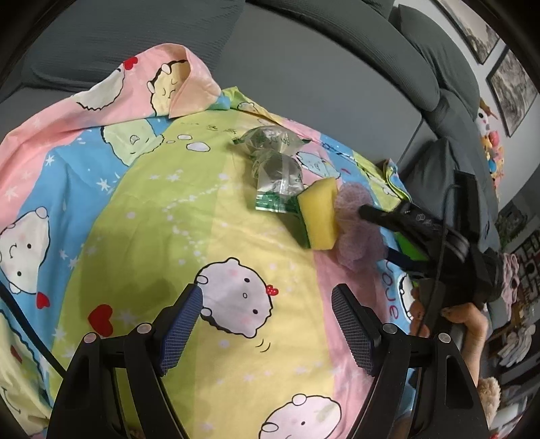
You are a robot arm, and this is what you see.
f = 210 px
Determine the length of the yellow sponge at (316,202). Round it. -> approx. 3in
